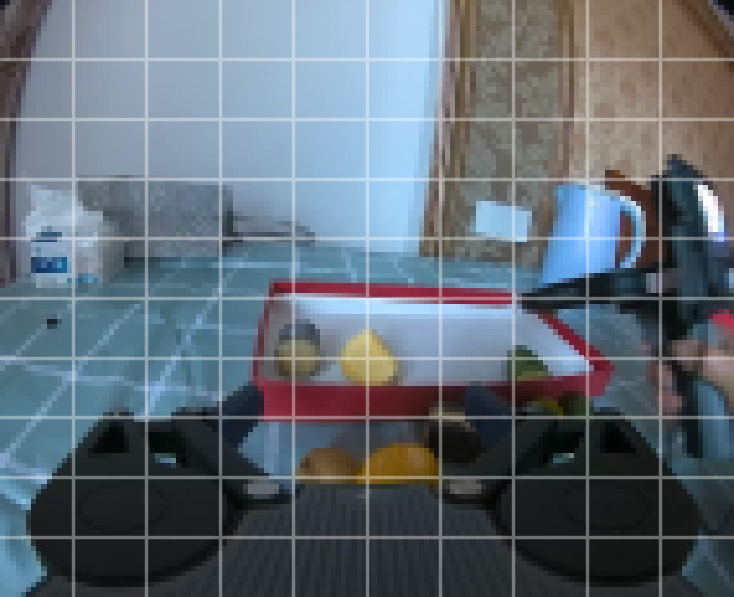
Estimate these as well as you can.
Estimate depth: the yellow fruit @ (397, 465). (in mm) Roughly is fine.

164mm

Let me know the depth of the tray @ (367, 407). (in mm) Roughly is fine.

215mm

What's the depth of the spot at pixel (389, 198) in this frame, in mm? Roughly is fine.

835mm

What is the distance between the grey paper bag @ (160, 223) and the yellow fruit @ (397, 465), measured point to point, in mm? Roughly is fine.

512mm

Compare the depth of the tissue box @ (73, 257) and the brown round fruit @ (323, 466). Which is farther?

the tissue box

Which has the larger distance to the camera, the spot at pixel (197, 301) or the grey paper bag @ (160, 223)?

the grey paper bag @ (160, 223)

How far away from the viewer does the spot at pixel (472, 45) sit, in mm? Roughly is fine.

630mm

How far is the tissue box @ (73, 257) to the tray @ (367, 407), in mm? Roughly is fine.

423mm

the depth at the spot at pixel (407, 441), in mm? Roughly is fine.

213mm

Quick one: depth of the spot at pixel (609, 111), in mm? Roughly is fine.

789mm

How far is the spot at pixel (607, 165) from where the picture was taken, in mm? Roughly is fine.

861mm

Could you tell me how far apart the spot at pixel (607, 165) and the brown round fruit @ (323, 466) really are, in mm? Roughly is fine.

1221mm

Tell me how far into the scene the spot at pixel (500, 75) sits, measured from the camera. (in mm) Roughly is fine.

671mm

